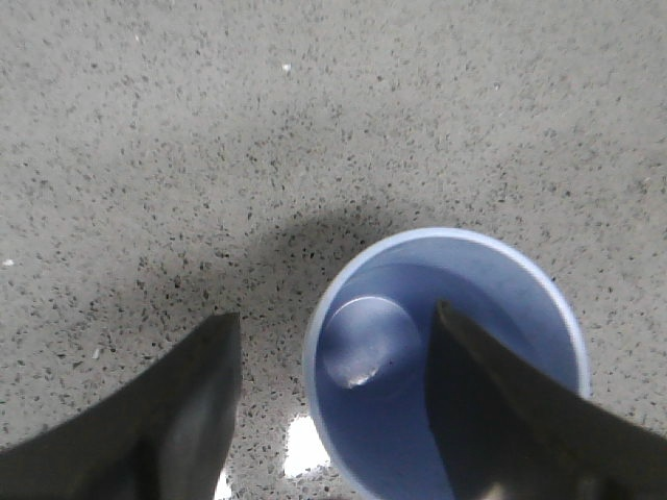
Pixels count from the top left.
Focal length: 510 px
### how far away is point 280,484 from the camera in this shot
0.225m

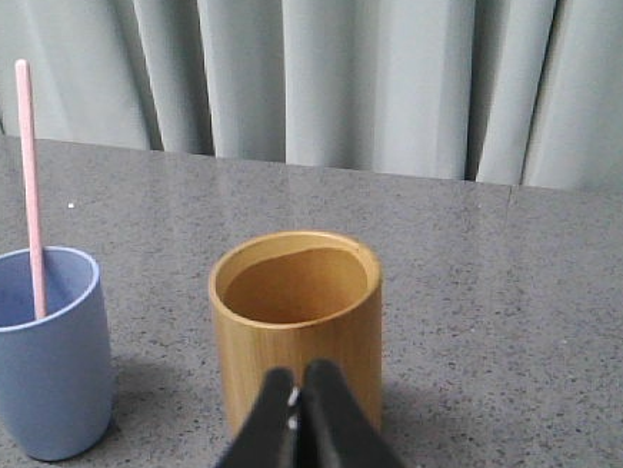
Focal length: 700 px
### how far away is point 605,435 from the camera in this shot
0.407m

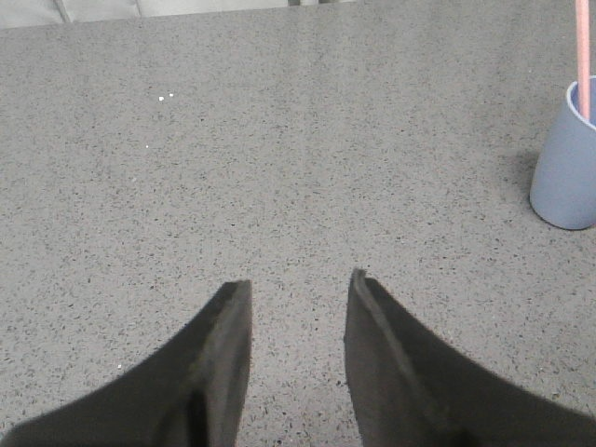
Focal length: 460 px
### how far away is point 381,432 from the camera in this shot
0.086m

